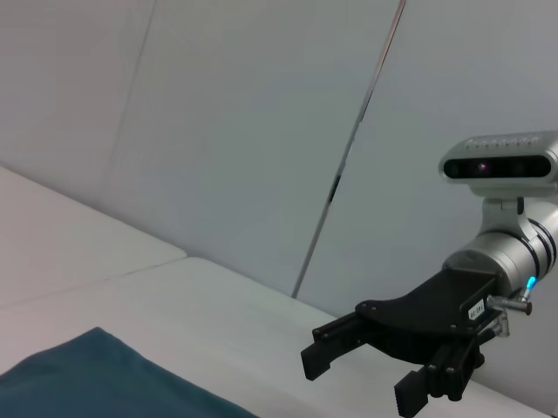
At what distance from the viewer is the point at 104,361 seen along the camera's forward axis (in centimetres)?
44.3

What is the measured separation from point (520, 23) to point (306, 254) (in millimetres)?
431

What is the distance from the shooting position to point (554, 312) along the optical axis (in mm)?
709

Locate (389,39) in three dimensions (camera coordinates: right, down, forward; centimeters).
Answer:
(16.3, -24.4, 75.3)

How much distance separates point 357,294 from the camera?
80.1 cm

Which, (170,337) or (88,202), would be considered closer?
(170,337)

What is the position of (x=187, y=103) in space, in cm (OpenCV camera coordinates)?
(-14.0, -17.8, 86.3)

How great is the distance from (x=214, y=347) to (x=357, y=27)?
0.494 meters

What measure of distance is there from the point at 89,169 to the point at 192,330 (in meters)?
0.472

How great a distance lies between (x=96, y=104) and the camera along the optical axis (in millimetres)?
917

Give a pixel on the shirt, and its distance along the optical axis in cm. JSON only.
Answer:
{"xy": [97, 383], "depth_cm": 41.2}

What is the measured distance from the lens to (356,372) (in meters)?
0.616

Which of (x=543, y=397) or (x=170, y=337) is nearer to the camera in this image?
(x=170, y=337)

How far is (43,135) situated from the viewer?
95.5cm

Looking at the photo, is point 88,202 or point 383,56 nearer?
point 383,56

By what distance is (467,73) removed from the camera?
72.4cm

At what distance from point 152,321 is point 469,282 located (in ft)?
1.094

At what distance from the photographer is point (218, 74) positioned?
33.12 inches
